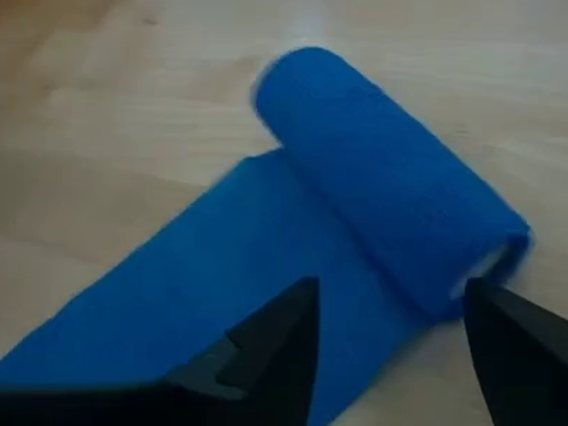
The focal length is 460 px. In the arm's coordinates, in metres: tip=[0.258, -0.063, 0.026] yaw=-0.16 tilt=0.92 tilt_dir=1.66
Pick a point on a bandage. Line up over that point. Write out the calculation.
Bandage: at (390, 225)
Spot straight below the gripper: (421, 328)
Gap right in the picture ≈ -0.001 m
Gap up in the picture ≈ 0.021 m
Picture right, in the arm's axes = (cos(yaw), sin(yaw)) = (cos(-0.16), sin(-0.16)) = (0.987, -0.159)
Picture up, in the arm's axes = (-sin(yaw), cos(yaw)) = (0.159, 0.987)
Move = gap right * picture right + gap up * picture up = -0.001 * (0.987, -0.159) + 0.021 * (0.159, 0.987) = (0.002, 0.021) m
Target = tip + move = (0.258, -0.063) + (0.002, 0.021) = (0.260, -0.042) m
Distance to move = sqrt(0.002^2 + 0.021^2) = 0.021 m
Lined up to begin with (within 0.02 m)? 0.021 >= 0.02, so no
